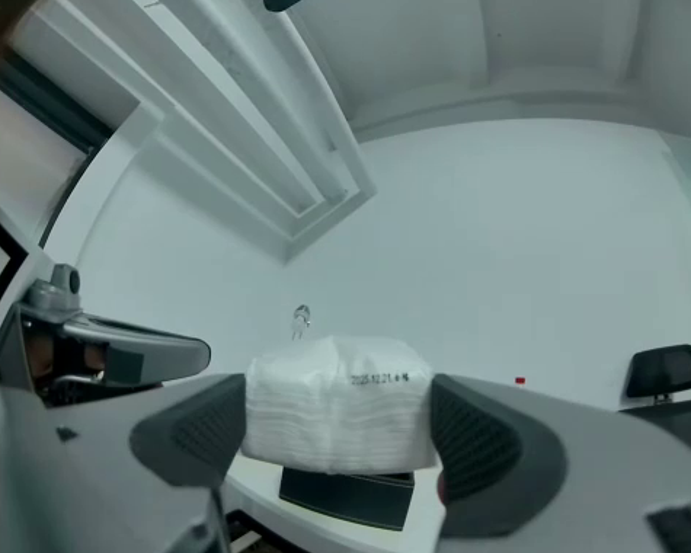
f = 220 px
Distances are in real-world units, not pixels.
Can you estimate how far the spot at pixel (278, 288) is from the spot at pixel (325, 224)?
Looks like 47.9 centimetres.
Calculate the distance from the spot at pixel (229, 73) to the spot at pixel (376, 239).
Estimated: 101.2 centimetres.
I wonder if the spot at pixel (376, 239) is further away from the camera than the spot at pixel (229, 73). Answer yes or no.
Yes
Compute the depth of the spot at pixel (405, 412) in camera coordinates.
Around 7.8 centimetres.
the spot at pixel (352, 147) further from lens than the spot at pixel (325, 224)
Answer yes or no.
No
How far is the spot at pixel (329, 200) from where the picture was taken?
Looks like 132.9 centimetres.
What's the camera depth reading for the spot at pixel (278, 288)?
Around 126.4 centimetres.
